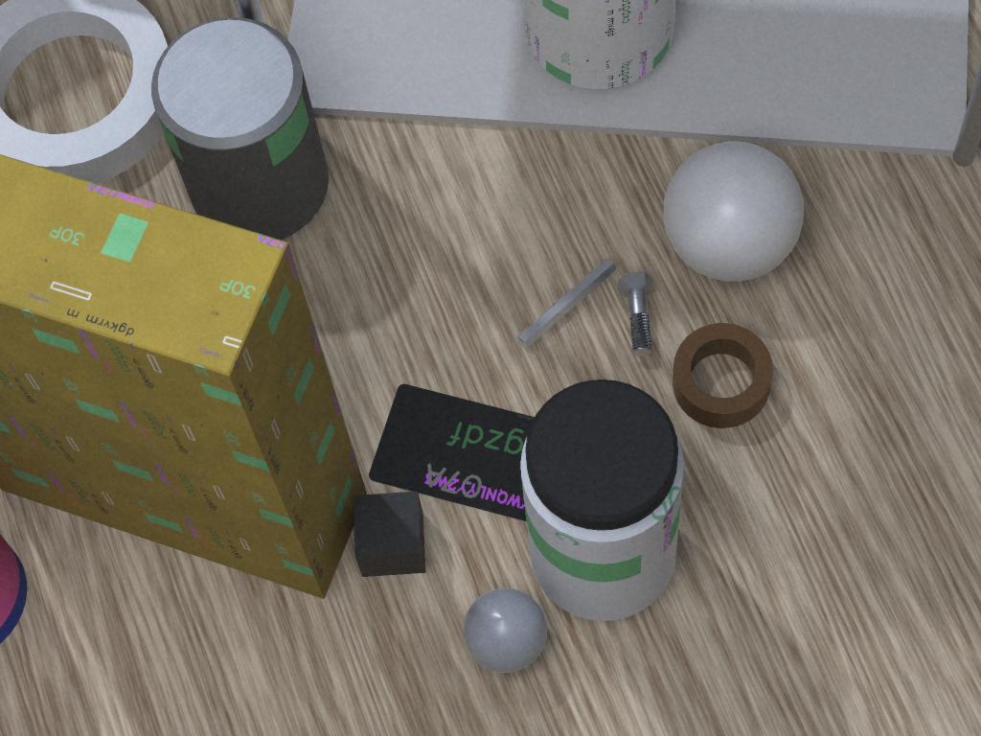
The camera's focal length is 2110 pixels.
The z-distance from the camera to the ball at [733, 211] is 102.6 cm.
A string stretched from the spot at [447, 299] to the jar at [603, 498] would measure 23.0 cm.
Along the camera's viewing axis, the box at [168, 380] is 80.5 cm out.
